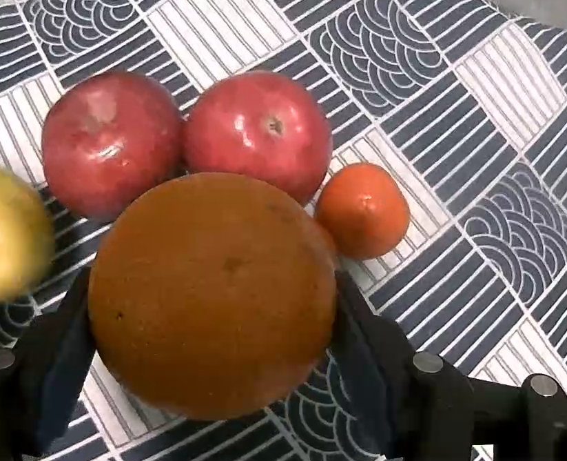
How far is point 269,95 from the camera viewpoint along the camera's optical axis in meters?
0.178

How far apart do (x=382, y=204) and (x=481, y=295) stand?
0.087 meters

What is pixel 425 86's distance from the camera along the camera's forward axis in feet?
0.821

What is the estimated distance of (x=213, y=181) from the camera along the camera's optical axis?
3.89 inches

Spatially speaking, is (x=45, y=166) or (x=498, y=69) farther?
(x=498, y=69)

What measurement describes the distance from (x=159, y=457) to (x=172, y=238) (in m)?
0.140

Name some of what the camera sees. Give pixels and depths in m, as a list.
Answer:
- patterned cloth (508, 152): 0.246 m

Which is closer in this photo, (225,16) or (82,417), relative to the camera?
(82,417)

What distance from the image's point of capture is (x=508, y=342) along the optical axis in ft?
0.695

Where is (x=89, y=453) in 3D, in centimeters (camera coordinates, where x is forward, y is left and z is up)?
(16.8, 8.6, -11.0)

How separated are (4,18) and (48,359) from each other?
0.276 metres

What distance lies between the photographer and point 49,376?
69 millimetres

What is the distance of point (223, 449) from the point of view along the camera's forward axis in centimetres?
18.1

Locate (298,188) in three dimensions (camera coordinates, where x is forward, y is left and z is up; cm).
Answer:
(18.8, -0.7, 1.8)

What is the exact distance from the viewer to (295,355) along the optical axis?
92mm

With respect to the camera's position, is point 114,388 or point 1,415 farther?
point 114,388

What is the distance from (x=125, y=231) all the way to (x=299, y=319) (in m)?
0.044

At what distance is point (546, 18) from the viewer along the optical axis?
2.675ft
